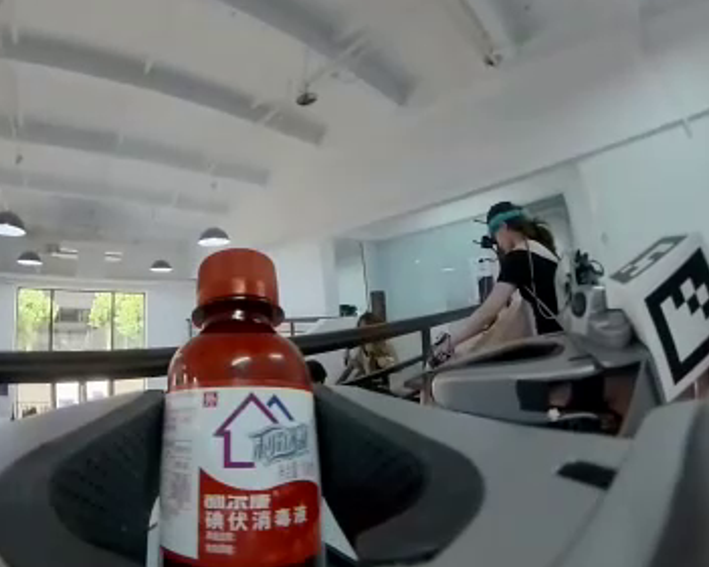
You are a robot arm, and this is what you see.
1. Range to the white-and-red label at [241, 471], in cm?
6.9
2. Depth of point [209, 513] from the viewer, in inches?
2.5
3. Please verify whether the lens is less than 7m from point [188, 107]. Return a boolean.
true
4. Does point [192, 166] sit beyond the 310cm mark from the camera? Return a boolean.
true
